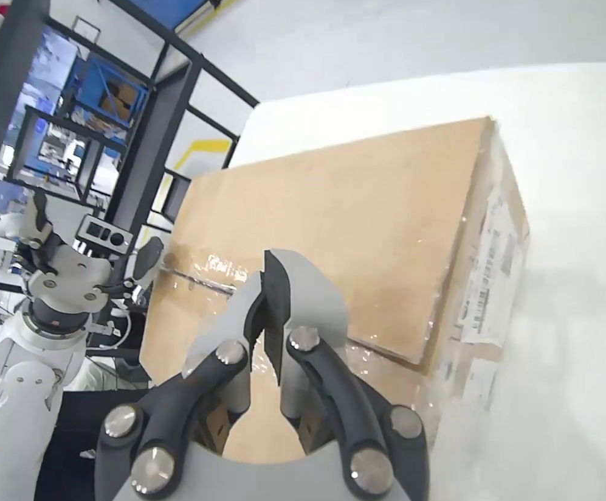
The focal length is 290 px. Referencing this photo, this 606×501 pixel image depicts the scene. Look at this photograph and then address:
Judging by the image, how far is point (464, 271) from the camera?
5.56 inches

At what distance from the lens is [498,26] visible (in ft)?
3.14

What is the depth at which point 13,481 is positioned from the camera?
0.34 meters

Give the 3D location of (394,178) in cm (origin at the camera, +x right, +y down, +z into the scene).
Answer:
(5.0, -3.9, 16.8)

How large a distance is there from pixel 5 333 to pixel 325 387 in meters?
0.42

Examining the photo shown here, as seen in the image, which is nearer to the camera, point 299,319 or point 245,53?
point 299,319

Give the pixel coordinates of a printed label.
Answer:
[491,263]

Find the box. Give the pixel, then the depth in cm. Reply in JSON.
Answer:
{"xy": [357, 209], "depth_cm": 17.9}

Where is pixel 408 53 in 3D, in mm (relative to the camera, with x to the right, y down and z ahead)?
(408, -759, 1162)

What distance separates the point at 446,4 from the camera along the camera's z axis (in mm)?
1107

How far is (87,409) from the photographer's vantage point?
641 mm

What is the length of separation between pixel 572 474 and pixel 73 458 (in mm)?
836

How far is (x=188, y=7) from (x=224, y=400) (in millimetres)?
3669

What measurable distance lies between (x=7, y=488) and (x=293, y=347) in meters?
0.57

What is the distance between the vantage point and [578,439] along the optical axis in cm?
20.2

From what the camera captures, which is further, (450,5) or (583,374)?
(450,5)

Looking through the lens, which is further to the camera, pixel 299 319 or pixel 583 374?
pixel 583 374

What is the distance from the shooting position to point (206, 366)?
77 millimetres

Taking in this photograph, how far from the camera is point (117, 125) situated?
2564 millimetres
